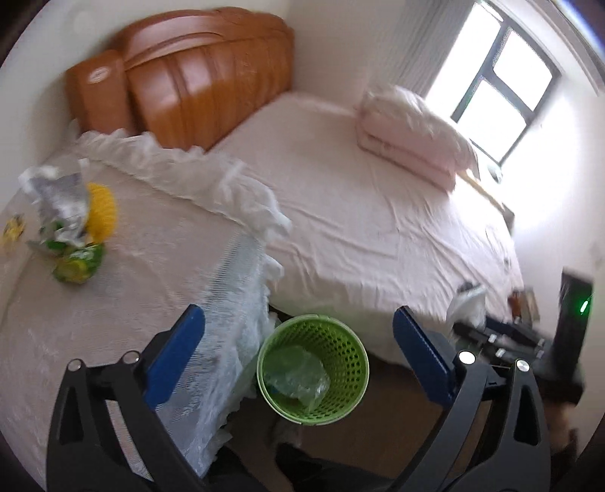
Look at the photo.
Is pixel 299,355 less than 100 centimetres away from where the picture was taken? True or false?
true
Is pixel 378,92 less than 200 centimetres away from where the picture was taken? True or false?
true
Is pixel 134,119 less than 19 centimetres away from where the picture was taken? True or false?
false
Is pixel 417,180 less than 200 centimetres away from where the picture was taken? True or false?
true
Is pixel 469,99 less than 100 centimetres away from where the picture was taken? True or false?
false
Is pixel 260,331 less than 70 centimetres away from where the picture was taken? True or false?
true
